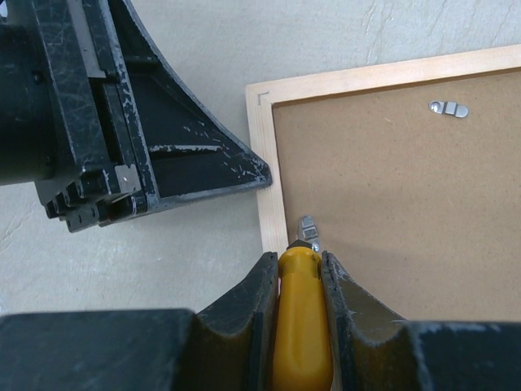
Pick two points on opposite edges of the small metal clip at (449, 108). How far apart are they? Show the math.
True size ~ 2.4 cm
Edges: (429, 104), (468, 112)
Size in pixels = sqrt((468 - 429)**2 + (112 - 104)**2) = 40 px
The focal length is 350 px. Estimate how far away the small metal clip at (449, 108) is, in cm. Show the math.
Distance = focal length * true size / size in pixels = 350 * 2.4 / 40 = 21.0 cm
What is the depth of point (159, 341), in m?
0.034
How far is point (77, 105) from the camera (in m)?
0.114
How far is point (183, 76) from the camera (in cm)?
23.8
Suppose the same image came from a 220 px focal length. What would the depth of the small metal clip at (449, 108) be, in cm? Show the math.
Distance = focal length * true size / size in pixels = 220 * 2.4 / 40 = 13.2 cm
